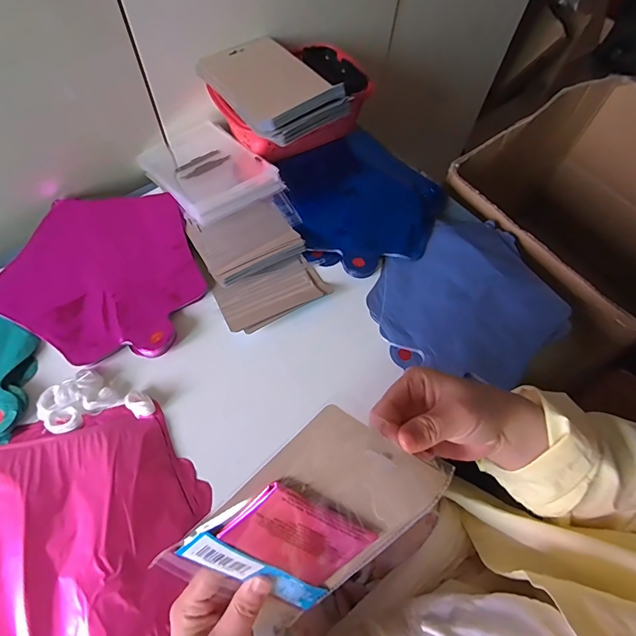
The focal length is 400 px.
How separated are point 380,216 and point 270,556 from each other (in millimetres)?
419

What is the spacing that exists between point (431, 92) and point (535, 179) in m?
0.487

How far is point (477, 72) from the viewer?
3.933 feet

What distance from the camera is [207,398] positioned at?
41.8 centimetres

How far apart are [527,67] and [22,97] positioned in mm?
1438

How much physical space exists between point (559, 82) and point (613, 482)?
164.7 centimetres

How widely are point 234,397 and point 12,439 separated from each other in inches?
8.43

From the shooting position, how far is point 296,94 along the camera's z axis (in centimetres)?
51.1

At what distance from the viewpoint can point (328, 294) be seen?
47.0 centimetres

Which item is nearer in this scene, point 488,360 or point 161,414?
point 161,414

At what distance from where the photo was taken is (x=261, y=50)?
0.560m

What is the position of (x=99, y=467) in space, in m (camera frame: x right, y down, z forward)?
(-0.207, 0.142, 0.377)

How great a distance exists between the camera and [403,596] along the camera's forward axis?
0.479 metres

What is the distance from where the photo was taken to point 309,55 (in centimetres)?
58.4

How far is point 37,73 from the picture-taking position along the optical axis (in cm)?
55.7

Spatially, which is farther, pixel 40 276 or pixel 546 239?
pixel 546 239

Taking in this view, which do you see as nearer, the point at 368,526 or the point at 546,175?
the point at 368,526

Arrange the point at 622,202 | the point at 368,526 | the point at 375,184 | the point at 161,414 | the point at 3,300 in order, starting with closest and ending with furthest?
the point at 368,526
the point at 161,414
the point at 3,300
the point at 375,184
the point at 622,202

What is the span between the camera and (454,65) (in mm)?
1198

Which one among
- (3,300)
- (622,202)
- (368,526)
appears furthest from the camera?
(622,202)

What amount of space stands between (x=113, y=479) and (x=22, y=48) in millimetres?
577

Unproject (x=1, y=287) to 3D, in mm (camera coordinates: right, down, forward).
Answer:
(-371, -36, 469)

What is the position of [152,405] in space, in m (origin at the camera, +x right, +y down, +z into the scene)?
(-0.169, 0.089, 0.408)
